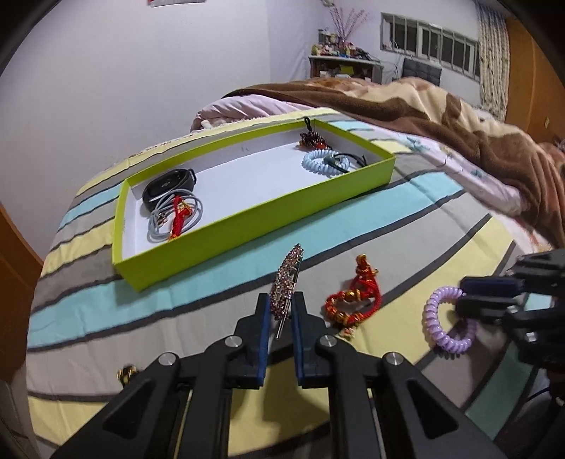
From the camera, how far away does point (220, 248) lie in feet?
0.513

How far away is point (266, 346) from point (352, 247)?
0.363 ft

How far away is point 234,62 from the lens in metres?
1.126

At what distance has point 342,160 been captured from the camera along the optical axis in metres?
0.239

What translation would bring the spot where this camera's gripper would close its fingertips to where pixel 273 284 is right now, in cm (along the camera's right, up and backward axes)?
(-0.3, 0.9, -0.1)

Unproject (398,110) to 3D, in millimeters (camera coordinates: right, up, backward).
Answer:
(399, 441, -546)

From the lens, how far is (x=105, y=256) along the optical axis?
0.166 metres

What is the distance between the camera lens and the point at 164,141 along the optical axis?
1069 millimetres

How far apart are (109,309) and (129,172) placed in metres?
0.259

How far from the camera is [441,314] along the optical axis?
0.117 m

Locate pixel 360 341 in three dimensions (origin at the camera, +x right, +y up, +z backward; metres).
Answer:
(0.048, -0.059, -0.114)

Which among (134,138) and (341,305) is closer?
(341,305)

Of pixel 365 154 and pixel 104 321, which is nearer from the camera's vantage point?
pixel 104 321

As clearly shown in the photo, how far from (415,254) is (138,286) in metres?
0.220

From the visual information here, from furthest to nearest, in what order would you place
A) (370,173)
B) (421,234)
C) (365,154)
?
1. (365,154)
2. (370,173)
3. (421,234)

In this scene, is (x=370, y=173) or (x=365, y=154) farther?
(x=365, y=154)

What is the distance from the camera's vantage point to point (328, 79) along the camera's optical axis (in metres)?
0.823

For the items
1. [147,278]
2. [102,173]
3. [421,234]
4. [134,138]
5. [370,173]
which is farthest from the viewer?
[134,138]

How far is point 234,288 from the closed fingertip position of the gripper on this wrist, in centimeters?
3.3

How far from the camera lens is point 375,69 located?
4.972ft

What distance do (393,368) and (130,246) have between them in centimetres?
20.6

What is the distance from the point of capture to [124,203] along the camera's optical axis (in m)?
0.183

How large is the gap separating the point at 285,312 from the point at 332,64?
2696mm

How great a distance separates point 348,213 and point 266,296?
116mm

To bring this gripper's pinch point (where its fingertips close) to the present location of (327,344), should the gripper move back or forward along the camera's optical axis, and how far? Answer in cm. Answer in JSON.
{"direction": "back", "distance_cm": 5.5}

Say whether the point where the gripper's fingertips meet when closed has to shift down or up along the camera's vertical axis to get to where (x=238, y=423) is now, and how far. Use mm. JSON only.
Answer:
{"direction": "down", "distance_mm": 63}

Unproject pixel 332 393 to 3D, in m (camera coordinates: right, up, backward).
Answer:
(0.018, -0.049, -0.057)
